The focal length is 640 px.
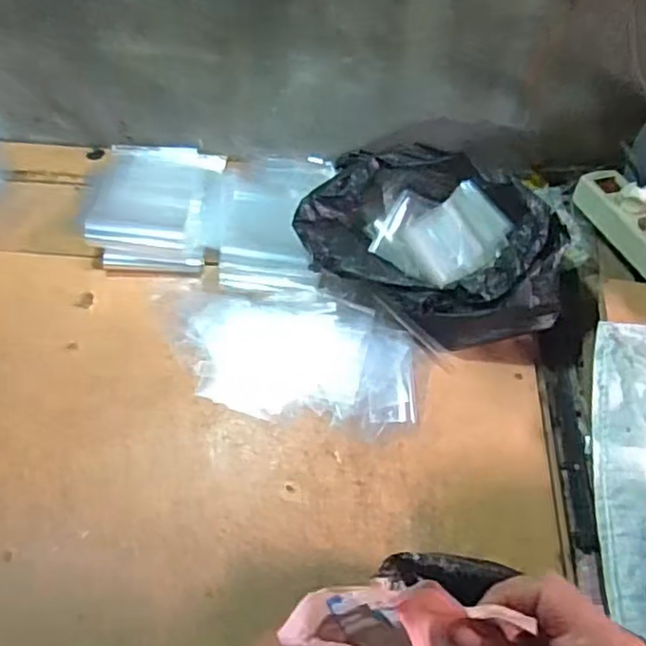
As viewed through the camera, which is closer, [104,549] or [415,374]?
[104,549]

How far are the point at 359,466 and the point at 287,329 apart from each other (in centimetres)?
18.0

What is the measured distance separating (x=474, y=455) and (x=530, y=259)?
0.689ft

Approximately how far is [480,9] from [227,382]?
1.542 ft

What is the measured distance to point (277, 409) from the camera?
27.05 inches

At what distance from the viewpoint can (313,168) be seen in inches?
34.43

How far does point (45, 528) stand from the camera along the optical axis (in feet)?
1.949

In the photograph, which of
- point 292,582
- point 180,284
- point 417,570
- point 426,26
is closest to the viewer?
point 417,570

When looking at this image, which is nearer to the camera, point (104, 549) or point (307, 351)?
point (104, 549)

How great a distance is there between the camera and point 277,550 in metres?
0.597

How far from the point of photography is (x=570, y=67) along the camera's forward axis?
2.299ft

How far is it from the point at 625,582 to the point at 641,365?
212mm

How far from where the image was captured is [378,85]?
75.4cm

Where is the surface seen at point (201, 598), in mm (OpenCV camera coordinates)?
(-108, 246, 569)

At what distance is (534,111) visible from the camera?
2.497 feet

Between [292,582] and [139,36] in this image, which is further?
[139,36]

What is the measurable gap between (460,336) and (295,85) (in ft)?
1.171

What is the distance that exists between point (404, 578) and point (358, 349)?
262 millimetres

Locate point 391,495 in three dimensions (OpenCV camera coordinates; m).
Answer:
(0.068, 0.170, 0.630)

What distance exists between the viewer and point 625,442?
2.055 feet

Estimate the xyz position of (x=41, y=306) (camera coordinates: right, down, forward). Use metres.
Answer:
(-0.329, -0.019, 0.745)

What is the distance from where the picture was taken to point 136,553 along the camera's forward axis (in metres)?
0.584

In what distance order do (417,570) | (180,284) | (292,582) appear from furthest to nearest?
1. (180,284)
2. (292,582)
3. (417,570)
